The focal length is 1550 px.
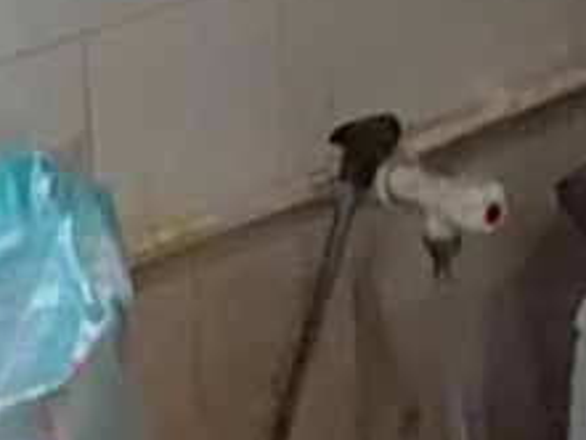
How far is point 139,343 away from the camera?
3.297 ft

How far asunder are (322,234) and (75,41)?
25.1 centimetres

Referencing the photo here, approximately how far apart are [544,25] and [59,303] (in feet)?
2.048

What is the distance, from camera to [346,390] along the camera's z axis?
1.160 metres

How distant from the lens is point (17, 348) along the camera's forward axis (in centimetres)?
61.0

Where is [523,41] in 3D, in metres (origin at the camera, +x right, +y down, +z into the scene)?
(0.163, -0.127, 1.130)

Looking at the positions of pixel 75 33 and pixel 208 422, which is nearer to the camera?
pixel 75 33

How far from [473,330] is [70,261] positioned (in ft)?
1.881

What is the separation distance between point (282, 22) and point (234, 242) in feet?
0.478

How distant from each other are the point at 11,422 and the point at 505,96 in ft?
1.947

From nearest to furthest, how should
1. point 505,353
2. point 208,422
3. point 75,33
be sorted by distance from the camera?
point 75,33, point 208,422, point 505,353

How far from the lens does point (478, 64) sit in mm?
1105

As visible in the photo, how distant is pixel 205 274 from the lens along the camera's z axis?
101.1 cm

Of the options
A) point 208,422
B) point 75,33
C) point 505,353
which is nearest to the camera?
point 75,33

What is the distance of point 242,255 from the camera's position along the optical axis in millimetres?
1024

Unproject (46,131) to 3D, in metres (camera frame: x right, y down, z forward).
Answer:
(-0.135, -0.049, 0.845)

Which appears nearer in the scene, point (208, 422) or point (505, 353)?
point (208, 422)

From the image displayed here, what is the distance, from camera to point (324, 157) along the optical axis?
1.015m

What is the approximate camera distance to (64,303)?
602 millimetres

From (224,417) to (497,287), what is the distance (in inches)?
9.06

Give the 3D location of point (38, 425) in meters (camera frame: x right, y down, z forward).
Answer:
(-0.100, 0.081, 0.601)

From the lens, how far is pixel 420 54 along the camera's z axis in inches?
42.28

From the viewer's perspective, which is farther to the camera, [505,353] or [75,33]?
[505,353]
